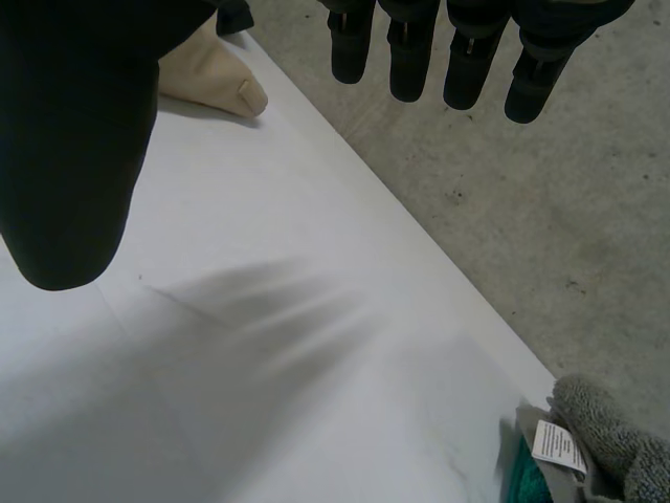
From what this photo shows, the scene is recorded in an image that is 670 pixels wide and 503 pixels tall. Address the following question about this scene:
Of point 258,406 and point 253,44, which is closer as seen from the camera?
point 258,406

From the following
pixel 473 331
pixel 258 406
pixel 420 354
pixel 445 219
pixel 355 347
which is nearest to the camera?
pixel 258 406

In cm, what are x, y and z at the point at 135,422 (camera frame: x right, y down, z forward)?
(-7.7, 6.9, 16.2)

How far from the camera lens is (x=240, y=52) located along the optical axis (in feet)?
2.11

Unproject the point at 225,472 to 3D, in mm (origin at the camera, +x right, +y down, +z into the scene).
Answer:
(-45, 94, 172)

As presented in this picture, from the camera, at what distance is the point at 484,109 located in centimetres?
60.9

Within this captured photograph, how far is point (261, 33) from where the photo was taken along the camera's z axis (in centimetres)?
78.4

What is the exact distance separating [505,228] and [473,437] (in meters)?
0.37

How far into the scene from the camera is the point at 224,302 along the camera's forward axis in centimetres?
24.1

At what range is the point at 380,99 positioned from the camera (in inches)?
26.95

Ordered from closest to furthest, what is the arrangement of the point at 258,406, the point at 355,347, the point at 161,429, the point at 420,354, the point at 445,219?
the point at 161,429 < the point at 258,406 < the point at 355,347 < the point at 420,354 < the point at 445,219

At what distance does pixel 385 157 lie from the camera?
69.1 centimetres

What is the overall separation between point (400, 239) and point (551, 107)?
282 millimetres

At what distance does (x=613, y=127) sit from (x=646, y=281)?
206 millimetres

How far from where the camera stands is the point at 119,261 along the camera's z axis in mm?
211

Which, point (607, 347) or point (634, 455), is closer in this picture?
point (634, 455)

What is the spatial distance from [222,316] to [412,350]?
0.604 feet

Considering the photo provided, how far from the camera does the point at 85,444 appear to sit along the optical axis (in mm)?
145

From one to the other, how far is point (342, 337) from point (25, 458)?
195 mm

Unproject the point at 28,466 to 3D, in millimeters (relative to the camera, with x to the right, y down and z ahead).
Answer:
(-97, 70, 131)

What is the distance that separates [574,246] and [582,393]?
30.8cm

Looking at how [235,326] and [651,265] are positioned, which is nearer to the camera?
[235,326]

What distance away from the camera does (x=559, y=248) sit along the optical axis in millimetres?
579
